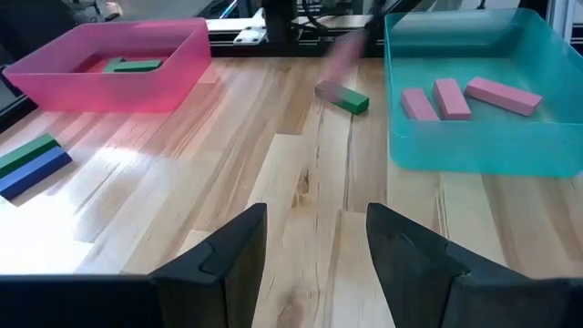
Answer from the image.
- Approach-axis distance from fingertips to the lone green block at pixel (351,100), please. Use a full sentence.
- The forward offset of the lone green block at pixel (351,100) from the gripper's fingertips along the approach axis is 291mm.
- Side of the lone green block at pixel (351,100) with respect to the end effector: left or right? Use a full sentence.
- In this image, the lone green block at pixel (351,100) sits on the gripper's right.
